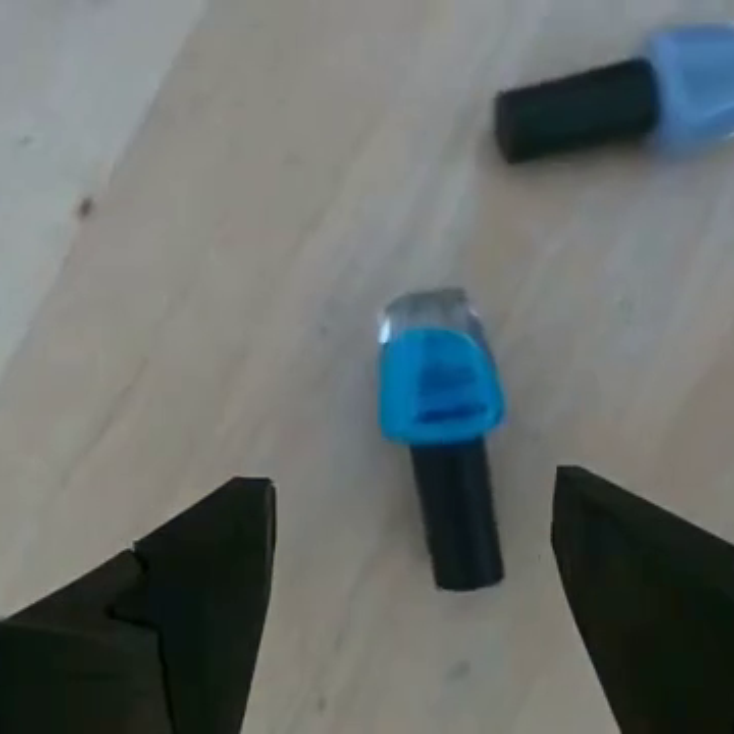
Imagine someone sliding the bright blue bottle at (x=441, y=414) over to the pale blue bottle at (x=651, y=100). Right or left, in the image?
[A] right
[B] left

A

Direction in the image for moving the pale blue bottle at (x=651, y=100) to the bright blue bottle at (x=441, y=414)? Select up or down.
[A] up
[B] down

B

